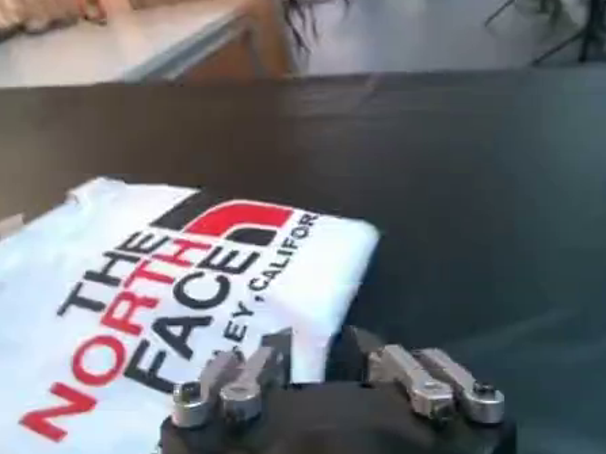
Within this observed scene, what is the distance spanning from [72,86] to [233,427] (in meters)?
0.856

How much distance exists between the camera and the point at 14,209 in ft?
1.569

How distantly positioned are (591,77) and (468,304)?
0.316 meters

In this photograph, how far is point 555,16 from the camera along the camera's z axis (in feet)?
9.467

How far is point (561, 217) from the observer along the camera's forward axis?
0.966ft

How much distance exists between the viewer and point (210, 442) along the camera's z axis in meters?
0.119

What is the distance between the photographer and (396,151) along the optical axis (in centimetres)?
40.3

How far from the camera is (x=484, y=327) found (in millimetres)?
243

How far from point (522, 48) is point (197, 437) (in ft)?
9.928

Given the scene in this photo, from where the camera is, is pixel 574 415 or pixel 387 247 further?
pixel 387 247

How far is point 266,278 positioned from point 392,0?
4401mm

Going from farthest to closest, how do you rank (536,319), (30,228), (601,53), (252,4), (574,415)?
(601,53) > (252,4) > (30,228) > (536,319) > (574,415)

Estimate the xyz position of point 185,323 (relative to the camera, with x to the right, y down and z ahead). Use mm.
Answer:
(-68, 55, 252)

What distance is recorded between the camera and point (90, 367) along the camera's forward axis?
248 mm

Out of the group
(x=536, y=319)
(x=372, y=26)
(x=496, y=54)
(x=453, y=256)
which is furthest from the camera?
(x=372, y=26)

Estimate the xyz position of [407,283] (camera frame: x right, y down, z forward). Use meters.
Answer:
(0.066, 0.036, 0.279)

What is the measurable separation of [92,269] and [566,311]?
0.297 metres

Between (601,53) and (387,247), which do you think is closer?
(387,247)

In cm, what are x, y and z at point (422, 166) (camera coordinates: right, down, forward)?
(10.1, -5.1, 37.5)

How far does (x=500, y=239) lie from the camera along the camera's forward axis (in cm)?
29.1

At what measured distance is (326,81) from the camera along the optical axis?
567mm

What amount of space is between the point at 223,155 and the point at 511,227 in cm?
29.5
